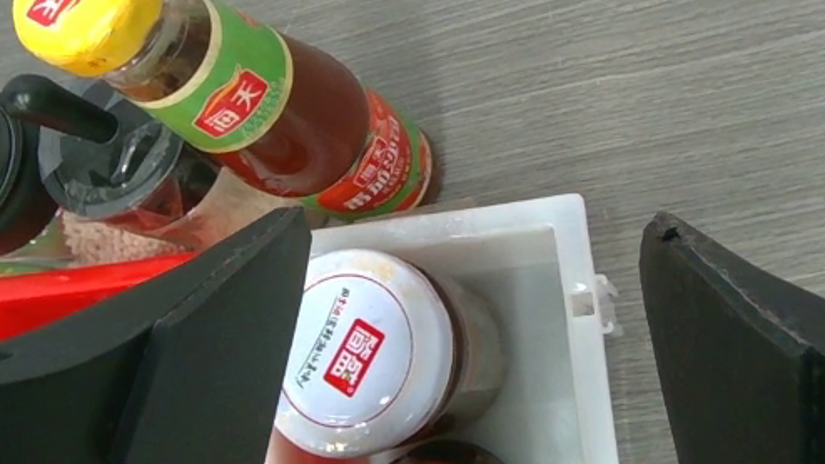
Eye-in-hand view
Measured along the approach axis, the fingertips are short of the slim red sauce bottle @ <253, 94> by 6 cm.
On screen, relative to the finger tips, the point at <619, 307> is lower.
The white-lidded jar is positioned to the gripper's left.
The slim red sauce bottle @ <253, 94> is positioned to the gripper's left.
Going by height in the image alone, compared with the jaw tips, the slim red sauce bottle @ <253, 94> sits higher.
